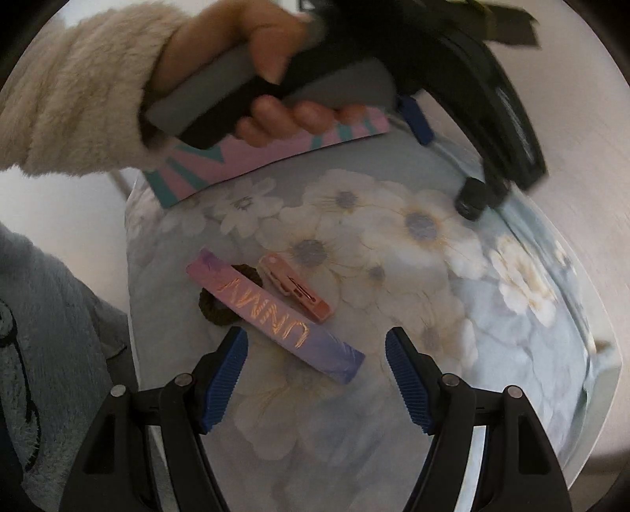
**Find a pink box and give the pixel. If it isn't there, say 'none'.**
(x=236, y=157)

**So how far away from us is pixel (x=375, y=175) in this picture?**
0.232 m.

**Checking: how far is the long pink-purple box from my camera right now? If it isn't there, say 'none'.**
0.148 m.

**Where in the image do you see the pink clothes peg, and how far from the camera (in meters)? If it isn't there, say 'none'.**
(x=295, y=287), 0.159 m

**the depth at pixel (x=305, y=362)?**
0.137 m.

